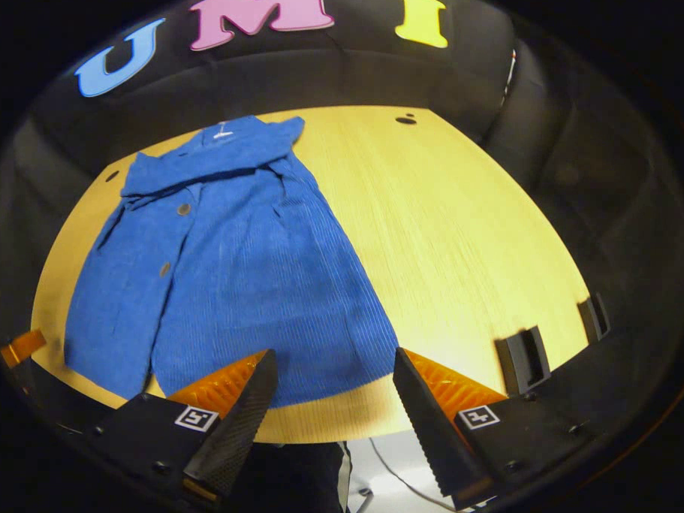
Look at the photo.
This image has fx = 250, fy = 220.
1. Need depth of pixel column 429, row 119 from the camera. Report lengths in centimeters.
Maybe 54.7 centimeters.
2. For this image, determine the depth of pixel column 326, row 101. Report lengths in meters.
It's 0.560 meters away.
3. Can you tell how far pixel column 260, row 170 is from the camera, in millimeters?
Estimated at 343 millimeters.
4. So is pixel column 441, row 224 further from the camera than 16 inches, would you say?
nope
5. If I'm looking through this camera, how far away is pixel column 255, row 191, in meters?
Close to 0.312 meters.
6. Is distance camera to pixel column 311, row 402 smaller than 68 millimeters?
nope
